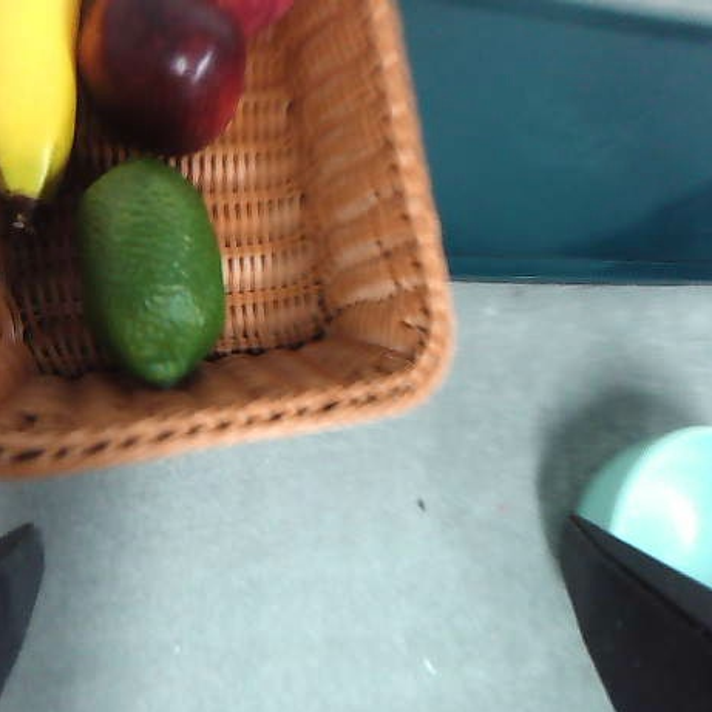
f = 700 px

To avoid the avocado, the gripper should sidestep right.
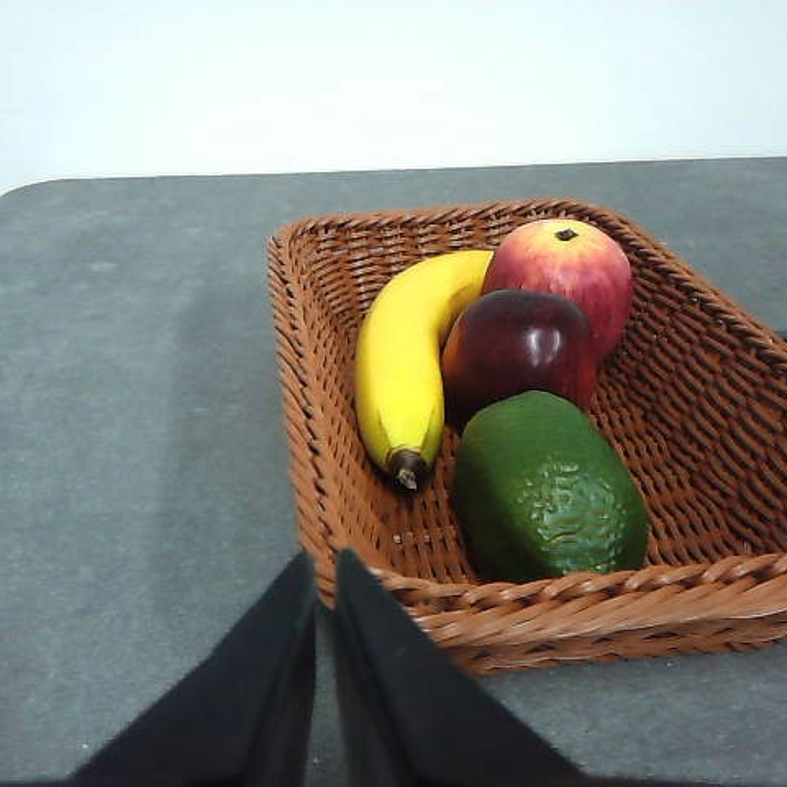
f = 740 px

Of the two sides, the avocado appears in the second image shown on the right.
